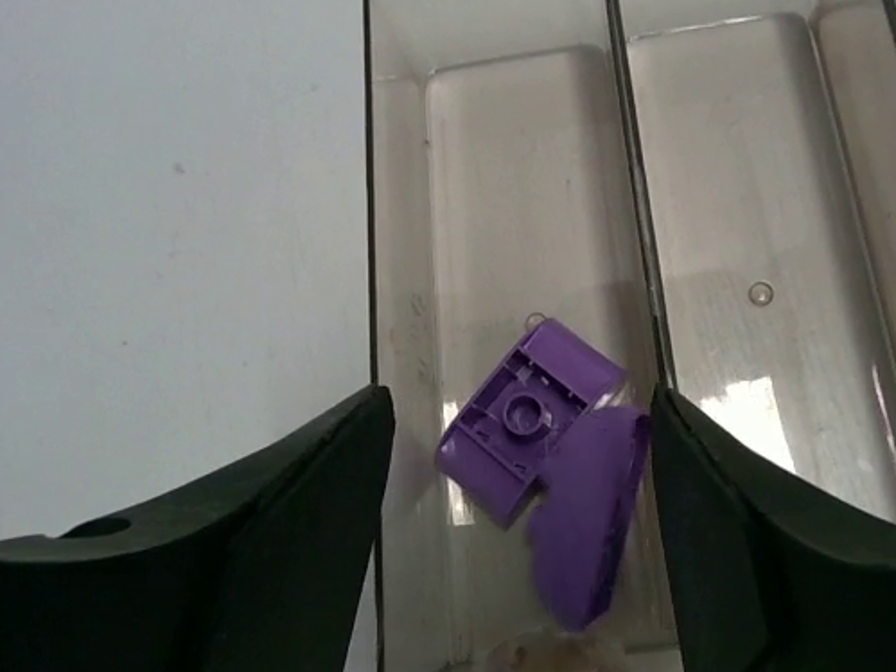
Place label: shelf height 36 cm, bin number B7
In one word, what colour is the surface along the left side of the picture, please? Grey
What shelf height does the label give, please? 36 cm
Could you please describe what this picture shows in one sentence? Two purple plastic pieces lie in a clear compartment beside a plain pale surface, with the dark fingers of a gripper reaching in from the bottom corners.
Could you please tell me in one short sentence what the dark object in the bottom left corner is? It is one of the gripper's fingers.
Compute the distance along the gripper's forward axis from the finger tips to the containers located at (514, 157). Round it. 14 centimeters along the approach axis.
